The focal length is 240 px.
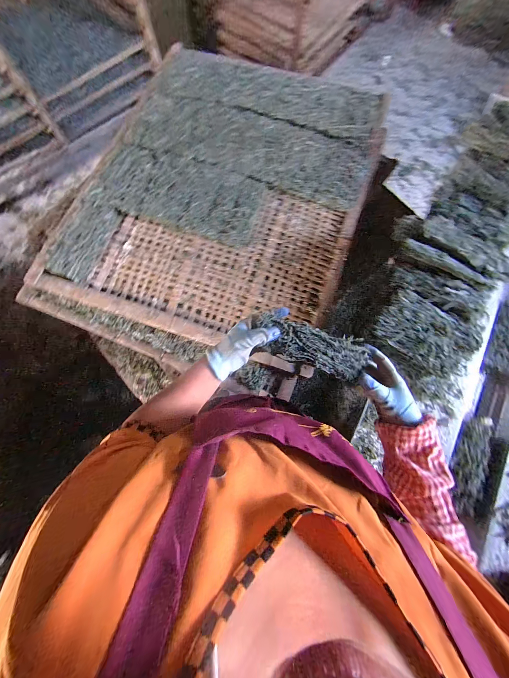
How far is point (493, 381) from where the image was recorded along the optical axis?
59.1 centimetres

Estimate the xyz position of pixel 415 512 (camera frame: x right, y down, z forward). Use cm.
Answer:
(24.5, 26.3, 36.0)

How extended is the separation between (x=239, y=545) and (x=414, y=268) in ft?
1.90

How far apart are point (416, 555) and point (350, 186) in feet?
2.68

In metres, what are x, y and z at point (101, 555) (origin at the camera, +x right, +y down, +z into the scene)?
(-0.091, 0.130, 0.142)

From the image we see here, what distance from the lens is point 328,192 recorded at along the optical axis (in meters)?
0.69

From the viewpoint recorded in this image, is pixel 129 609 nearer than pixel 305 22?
Yes

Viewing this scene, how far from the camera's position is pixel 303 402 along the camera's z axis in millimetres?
611

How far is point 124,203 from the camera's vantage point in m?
0.66

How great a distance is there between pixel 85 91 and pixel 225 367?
2499 millimetres

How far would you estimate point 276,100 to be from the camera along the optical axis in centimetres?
76.1

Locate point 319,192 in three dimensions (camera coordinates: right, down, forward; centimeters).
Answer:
(18.4, -41.9, 67.8)

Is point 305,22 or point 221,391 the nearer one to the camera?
point 221,391

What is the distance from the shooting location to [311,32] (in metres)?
1.74

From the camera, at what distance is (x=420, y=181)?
1841 millimetres

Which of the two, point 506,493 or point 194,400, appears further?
point 506,493

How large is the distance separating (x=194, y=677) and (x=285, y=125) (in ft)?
3.40

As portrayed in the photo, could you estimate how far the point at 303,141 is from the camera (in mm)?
710

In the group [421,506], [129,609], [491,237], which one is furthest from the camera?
[491,237]

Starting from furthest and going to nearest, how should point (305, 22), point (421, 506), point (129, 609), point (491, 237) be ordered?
1. point (305, 22)
2. point (491, 237)
3. point (421, 506)
4. point (129, 609)

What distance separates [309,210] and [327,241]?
122mm

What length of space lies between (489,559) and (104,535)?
74.4 centimetres

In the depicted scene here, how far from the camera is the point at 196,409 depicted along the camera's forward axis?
0.39m
